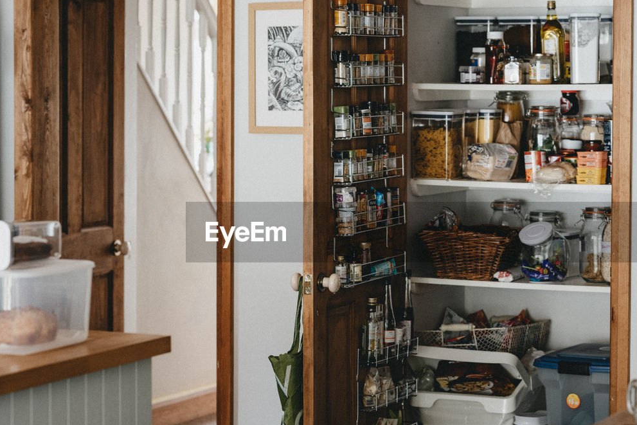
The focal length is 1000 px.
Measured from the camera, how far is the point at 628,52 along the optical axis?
3.36m

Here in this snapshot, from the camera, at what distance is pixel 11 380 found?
90.1 inches

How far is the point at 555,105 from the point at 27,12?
2.19 m

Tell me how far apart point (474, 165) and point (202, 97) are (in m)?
1.79

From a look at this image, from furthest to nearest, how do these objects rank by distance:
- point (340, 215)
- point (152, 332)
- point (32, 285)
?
point (152, 332) → point (340, 215) → point (32, 285)

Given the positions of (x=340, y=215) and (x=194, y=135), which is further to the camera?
(x=194, y=135)

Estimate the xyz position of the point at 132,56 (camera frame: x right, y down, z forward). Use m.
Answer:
(-0.86, -0.72, 4.62)

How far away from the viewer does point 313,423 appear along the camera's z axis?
3.22 m

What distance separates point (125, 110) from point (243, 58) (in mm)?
1068

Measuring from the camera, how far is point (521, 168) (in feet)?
13.7

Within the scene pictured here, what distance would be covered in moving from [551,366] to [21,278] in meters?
2.17

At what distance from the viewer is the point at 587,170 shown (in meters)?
3.78

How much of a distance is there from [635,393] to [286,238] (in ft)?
7.05

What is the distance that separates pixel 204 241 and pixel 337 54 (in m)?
2.24

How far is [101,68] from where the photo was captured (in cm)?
445

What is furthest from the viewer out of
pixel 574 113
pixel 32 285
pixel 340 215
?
pixel 574 113

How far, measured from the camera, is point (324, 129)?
10.6ft

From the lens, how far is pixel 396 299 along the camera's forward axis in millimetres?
3878

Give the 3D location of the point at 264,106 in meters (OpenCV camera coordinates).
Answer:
(-0.20, -0.40, 3.77)

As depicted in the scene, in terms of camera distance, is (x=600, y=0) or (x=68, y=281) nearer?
(x=68, y=281)

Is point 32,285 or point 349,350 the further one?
point 349,350

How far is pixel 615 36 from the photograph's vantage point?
3.40 m

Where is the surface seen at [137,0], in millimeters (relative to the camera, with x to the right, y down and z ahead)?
(-848, -992, 4700)
